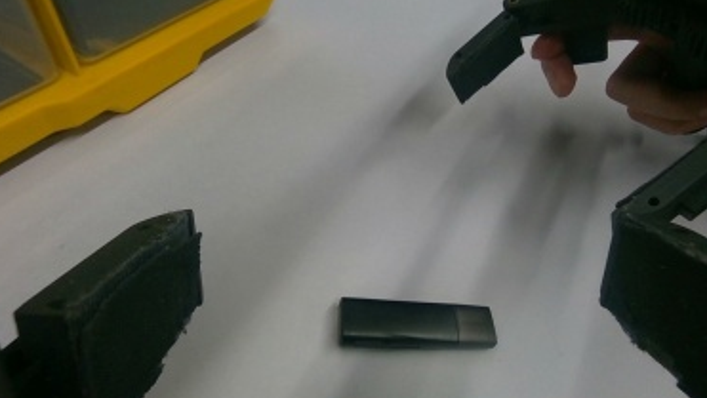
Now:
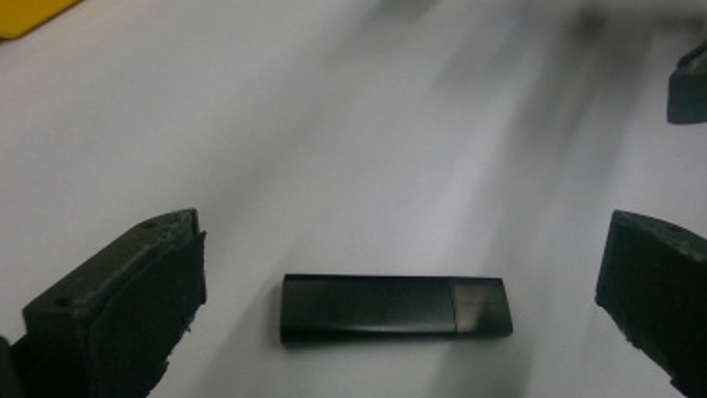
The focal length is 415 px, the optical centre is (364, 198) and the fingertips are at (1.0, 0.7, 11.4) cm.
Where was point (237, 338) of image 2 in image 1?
[307, 340]
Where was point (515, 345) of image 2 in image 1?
[498, 355]
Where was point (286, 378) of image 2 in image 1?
[342, 369]
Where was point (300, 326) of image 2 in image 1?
[352, 332]
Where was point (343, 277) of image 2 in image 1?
[382, 300]
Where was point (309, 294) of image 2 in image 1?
[358, 310]
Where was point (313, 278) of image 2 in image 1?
[361, 300]
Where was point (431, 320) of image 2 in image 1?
[441, 332]
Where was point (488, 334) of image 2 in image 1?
[480, 345]
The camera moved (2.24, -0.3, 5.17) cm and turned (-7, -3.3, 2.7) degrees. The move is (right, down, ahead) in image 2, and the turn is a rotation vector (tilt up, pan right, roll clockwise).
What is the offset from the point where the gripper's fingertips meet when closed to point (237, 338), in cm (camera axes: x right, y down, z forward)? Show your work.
Match in image 1: (307, 340)
Lens distortion: small
With the camera's turn undone = (307, 340) rotated by (7, 3.3, -2.7) degrees = (338, 287)
Parallax in x = 338 - 237 = 101 px
Pixels from centre = 338 - 364 = -26 px
Depth = (focal length × move right - pixels from centre × move ahead) / parallax = (415 × 2.24 - (-26) × 5.17) / 101 = (929.6 - (-134.42)) / 101 = 1064.02 / 101 = 10.5 cm
Right of the camera = (x - centre x) × depth / focal length = (237 - 364) × 10.5 / 415 = -3.2 cm
Down from the camera = (y - centre y) × depth / focal length = (338 - 198) × 10.5 / 415 = 3.5 cm
Offset = (right, down, depth) - fingertips = (-3.2, 3.5, 10.5) - (1.0, 0.7, 11.4) = (-4.2, 2.8, -0.9) cm
Between the fingers? no
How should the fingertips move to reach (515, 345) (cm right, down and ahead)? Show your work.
Match in image 1: (498, 355)
Lens distortion: small
With the camera's turn undone = (498, 355) rotated by (7, 3.3, -2.7) degrees = (525, 295)
Parallax in y = 295 - 345 = -50 px
Pixels from centre = 295 - 198 = 97 px
Depth = (focal length × move down - pixels from centre × move ahead) / parallax = (415 × (-0.3) - 97 × 5.17) / (-50) = (-124.5 - 501.49) / (-50) = -625.99 / (-50) = 12.5 cm
Right of the camera = (x - centre x) × depth / focal length = (515 - 364) × 12.5 / 415 = 4.5 cm
Down from the camera = (y - centre y) × depth / focal length = (345 - 198) × 12.5 / 415 = 4.4 cm
Offset = (right, down, depth) - fingertips = (4.5, 4.4, 12.5) - (1.0, 0.7, 11.4) = (3.5, 3.7, 1.1) cm
Between the fingers? no
